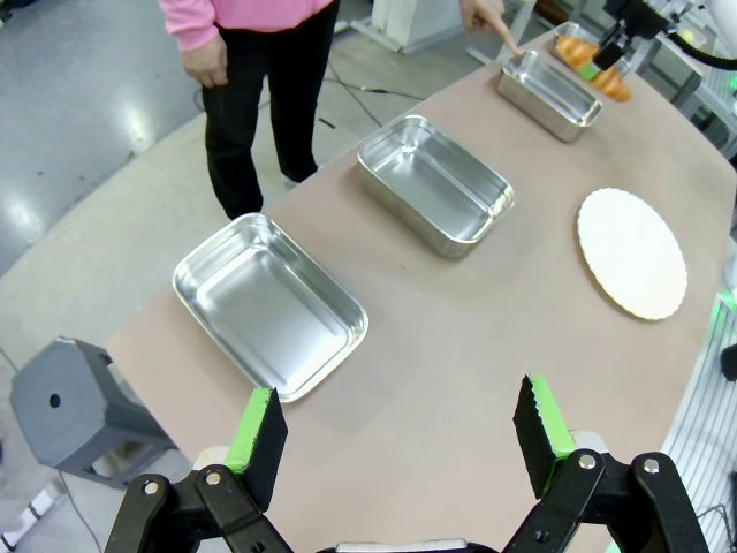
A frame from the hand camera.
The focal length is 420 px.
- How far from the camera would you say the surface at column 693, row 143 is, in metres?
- approximately 0.734 m
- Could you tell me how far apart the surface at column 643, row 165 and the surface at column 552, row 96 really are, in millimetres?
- approximately 220 mm
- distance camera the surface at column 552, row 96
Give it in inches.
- approximately 26.9 in
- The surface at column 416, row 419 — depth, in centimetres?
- approximately 42.0 cm
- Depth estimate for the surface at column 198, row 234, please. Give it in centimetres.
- approximately 148.9 cm
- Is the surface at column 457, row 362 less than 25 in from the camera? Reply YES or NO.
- YES
